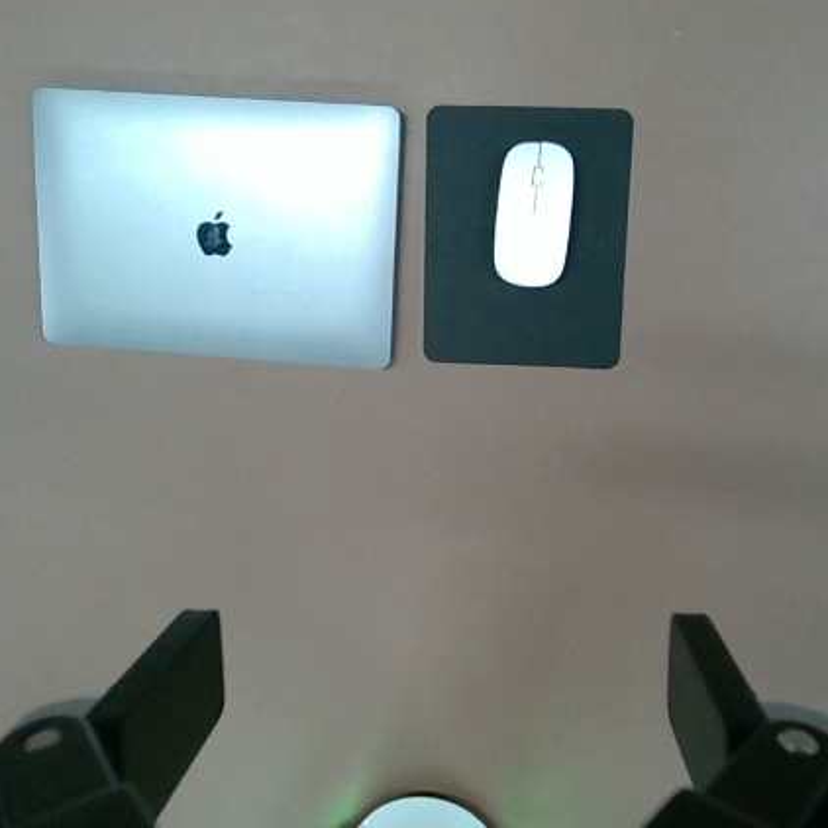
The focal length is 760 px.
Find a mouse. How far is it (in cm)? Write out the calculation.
Position in the image: (536, 175)
Endpoints: (526, 287), (541, 143)
Apparent span = sqrt((541 - 526)^2 + (287 - 143)^2) = 145 px
Physical span: about 11.4 cm
Distance = focal length * physical span / apparent span = 760 * 11.4 / 145 = 59.8 cm
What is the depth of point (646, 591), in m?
0.671
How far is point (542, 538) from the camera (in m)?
0.666
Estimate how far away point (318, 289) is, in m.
0.628
